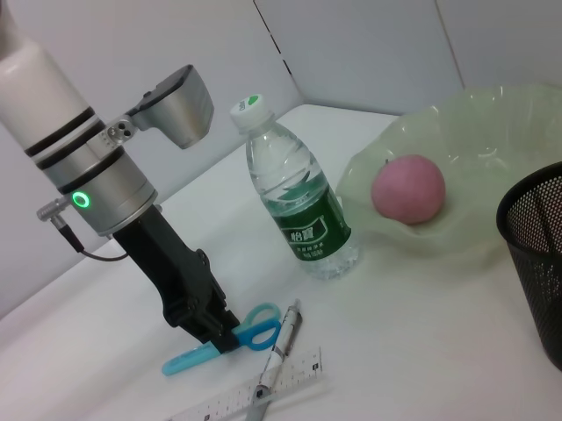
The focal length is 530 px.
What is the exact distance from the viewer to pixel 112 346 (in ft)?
1.911

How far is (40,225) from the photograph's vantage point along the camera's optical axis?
798 mm

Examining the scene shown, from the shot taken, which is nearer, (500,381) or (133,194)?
(500,381)

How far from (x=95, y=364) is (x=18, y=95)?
0.328 meters

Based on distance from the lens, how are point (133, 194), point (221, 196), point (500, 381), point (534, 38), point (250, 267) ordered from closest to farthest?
point (500, 381)
point (133, 194)
point (534, 38)
point (250, 267)
point (221, 196)

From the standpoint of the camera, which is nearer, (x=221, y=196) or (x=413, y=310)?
(x=413, y=310)

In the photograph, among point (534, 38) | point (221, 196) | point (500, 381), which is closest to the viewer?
point (500, 381)

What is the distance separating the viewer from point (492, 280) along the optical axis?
15.97 inches

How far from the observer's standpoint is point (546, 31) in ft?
1.460

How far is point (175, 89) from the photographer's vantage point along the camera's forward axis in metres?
0.371

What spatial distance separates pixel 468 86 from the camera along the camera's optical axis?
0.567m

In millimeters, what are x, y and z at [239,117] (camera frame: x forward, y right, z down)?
(426, -38, -76)

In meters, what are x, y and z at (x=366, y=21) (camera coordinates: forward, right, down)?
(0.646, 0.096, -0.230)

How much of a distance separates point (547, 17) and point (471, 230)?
186 mm

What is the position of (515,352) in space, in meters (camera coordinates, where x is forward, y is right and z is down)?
(0.348, 0.148, 0.091)

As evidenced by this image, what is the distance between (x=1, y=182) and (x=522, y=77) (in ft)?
2.230

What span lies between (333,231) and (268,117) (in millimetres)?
115

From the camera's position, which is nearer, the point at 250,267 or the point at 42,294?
the point at 250,267

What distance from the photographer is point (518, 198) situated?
312mm

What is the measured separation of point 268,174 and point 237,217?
0.842 feet

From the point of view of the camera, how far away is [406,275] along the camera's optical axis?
453mm

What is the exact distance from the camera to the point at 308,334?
0.451 meters

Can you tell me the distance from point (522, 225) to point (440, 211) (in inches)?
7.06
